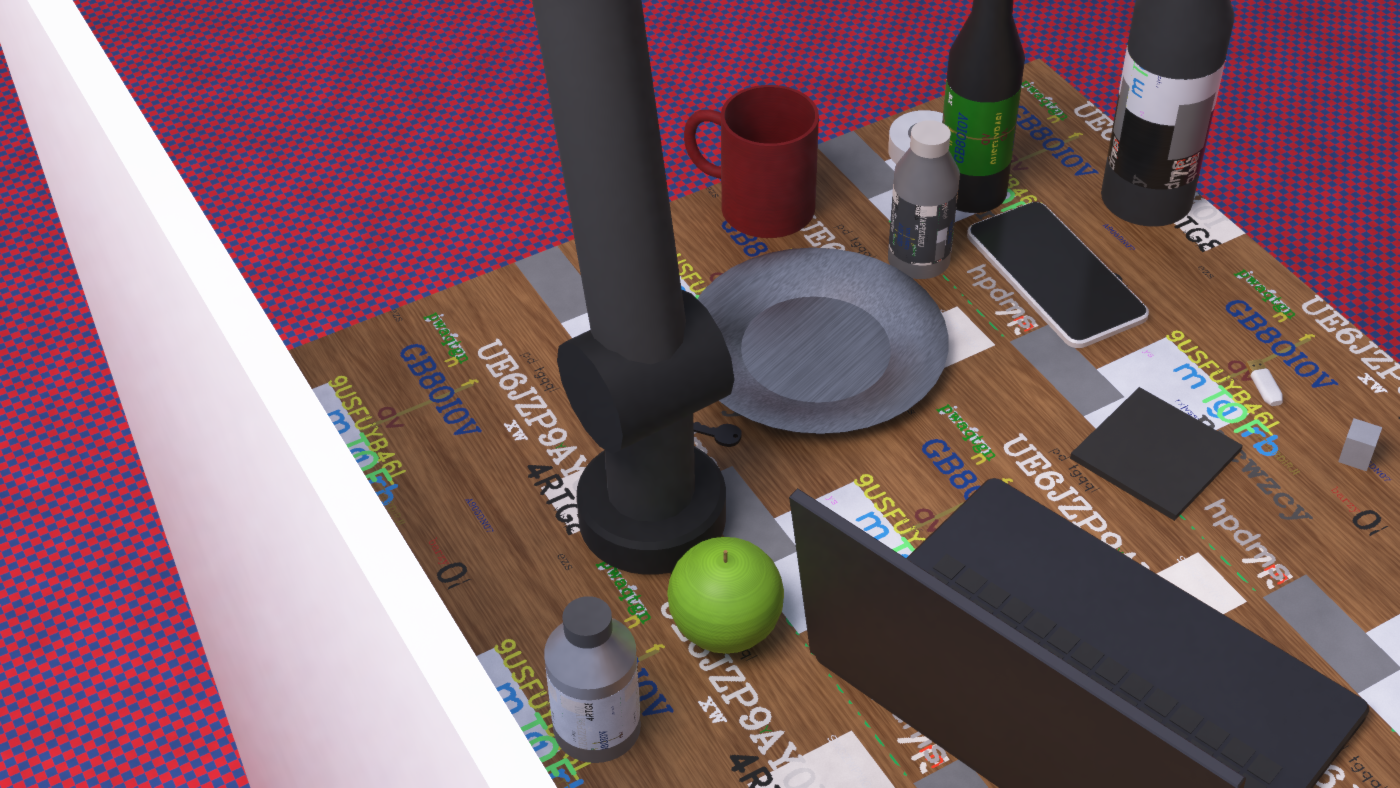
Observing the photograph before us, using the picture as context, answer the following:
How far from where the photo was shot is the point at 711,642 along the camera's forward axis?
4.148ft

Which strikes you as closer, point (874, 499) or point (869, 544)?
point (869, 544)

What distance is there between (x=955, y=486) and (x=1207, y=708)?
0.814 ft

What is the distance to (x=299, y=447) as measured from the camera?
2.574 ft

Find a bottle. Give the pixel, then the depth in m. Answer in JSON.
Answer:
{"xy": [924, 203], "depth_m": 1.494}

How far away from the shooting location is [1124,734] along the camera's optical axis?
1.048 meters

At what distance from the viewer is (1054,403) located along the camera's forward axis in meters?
1.455

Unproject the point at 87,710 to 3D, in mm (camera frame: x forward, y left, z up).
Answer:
(2328, 739, -382)

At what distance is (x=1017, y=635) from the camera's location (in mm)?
1068

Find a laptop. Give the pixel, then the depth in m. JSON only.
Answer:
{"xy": [1082, 620], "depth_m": 1.300}

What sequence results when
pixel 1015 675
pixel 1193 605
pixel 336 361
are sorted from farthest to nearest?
pixel 336 361 → pixel 1193 605 → pixel 1015 675

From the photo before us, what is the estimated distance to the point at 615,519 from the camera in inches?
52.61

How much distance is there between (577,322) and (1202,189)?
1.703 metres

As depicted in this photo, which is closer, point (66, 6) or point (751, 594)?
point (66, 6)

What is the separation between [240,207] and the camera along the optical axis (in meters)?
2.964

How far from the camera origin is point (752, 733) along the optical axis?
125.5cm

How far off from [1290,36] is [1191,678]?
7.277 ft

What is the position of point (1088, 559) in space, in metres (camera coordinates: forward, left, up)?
(1.336, -0.269, -0.115)

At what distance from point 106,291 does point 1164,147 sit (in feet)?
2.678
